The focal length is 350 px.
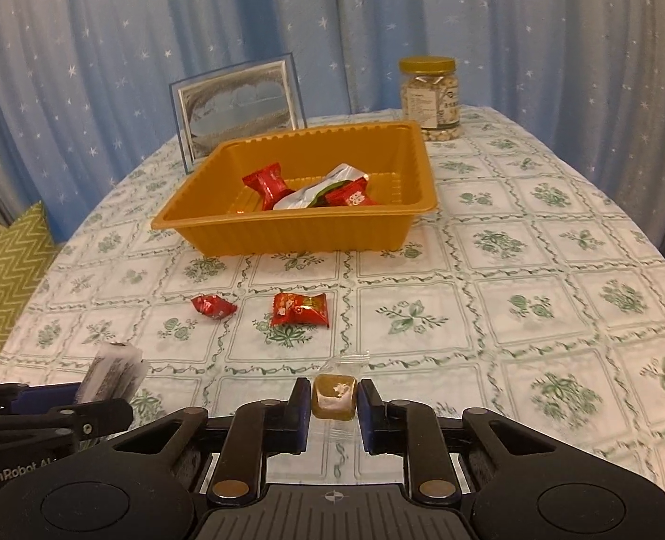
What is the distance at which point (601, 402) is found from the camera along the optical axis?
0.172 meters

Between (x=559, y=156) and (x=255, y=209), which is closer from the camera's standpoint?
(x=255, y=209)

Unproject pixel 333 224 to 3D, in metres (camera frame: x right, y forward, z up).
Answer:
(0.001, 0.303, 0.039)

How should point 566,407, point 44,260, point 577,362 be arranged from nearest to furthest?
point 566,407 → point 577,362 → point 44,260

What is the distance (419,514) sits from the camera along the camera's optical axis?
0.153 ft

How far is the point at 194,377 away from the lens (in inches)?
9.67

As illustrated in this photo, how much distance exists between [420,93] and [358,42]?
29.5 cm

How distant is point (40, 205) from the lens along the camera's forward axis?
2.512ft

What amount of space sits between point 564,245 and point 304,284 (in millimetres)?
261

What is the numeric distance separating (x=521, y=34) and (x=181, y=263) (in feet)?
2.967

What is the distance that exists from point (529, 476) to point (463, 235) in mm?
305

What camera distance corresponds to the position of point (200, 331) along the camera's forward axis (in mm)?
283

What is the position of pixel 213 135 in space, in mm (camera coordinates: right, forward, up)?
(-199, 542, 230)

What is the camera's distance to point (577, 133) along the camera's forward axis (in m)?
0.723

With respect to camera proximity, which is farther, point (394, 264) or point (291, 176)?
point (291, 176)

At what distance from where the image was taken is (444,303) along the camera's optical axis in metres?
0.268

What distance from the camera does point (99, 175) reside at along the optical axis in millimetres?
864

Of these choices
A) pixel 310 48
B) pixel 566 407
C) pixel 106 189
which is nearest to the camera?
pixel 566 407

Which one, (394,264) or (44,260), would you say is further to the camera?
(44,260)

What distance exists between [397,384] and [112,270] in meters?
0.371

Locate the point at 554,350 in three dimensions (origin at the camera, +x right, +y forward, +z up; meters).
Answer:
(0.161, 0.213, -0.054)

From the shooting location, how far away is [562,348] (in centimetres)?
21.3

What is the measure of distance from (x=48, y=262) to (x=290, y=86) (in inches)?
31.72
